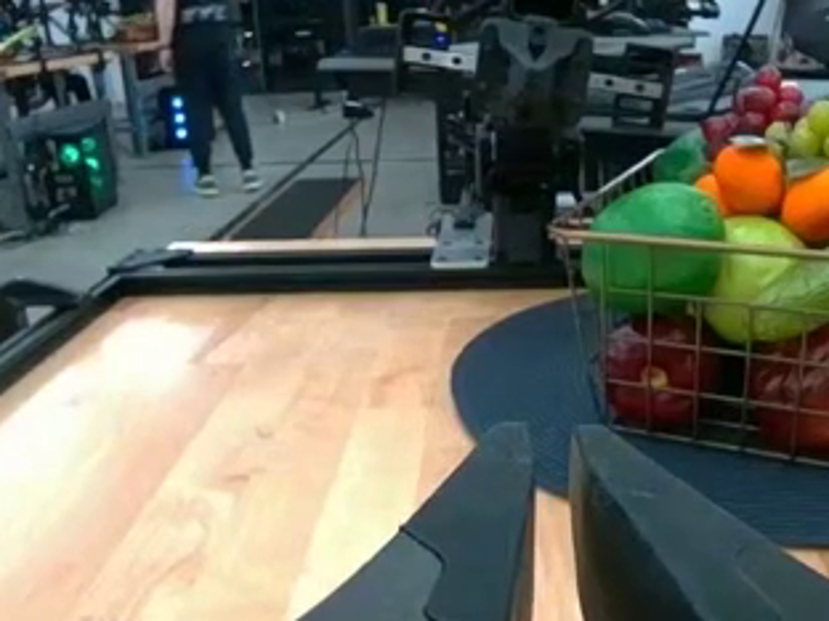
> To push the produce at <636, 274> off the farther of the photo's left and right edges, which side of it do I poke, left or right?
right
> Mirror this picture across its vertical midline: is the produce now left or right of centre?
left
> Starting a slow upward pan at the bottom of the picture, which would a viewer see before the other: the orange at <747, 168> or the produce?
the produce
